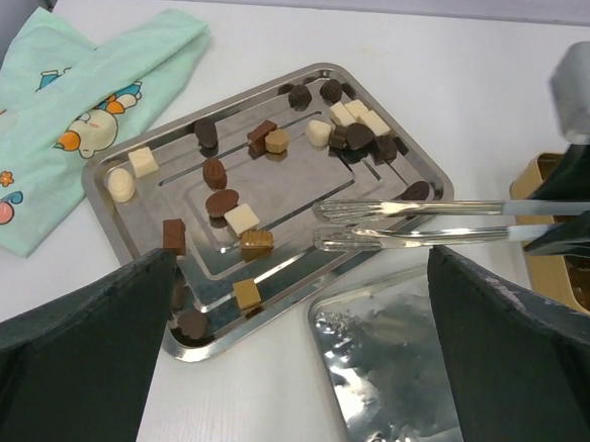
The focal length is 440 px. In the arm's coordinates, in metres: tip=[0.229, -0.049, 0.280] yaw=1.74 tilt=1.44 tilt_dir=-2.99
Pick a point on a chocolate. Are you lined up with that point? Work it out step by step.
Chocolate: pixel (222, 202)
Spot straight below the gripper: (283, 386)
Offset right in the image ≈ -0.067 m
Offset up in the image ≈ 0.175 m
Image right, in the arm's axes = (cos(yaw), sin(yaw)) = (cos(1.74), sin(1.74)) = (-0.168, 0.986)
Image up, in the arm's axes = (-sin(yaw), cos(yaw)) = (-0.986, -0.168)
Move = offset right × image right + offset up × image up = -0.067 × (-0.168, 0.986) + 0.175 × (-0.986, -0.168) = (-0.161, -0.095) m
New position = tip + move = (0.229, -0.049) + (-0.161, -0.095) = (0.068, -0.144) m
Length of the move = √((-0.161)² + (-0.095)²) = 0.187 m
Lined up (within 0.02 m)? 0.187 ≥ 0.02, so no
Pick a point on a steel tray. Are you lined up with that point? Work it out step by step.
Steel tray: pixel (305, 174)
Spot straight below the gripper: (283, 386)
Offset right in the image ≈ 0.021 m
Offset up in the image ≈ 0.224 m
Image right, in the arm's axes = (cos(yaw), sin(yaw)) = (cos(1.74), sin(1.74)) = (-0.168, 0.986)
Image up, in the arm's axes = (-sin(yaw), cos(yaw)) = (-0.986, -0.168)
Move = offset right × image right + offset up × image up = 0.021 × (-0.168, 0.986) + 0.224 × (-0.986, -0.168) = (-0.224, -0.017) m
New position = tip + move = (0.229, -0.049) + (-0.224, -0.017) = (0.005, -0.066) m
Length of the move = √((-0.224)² + (-0.017)²) = 0.225 m
Lined up (within 0.02 m)? 0.225 ≥ 0.02, so no
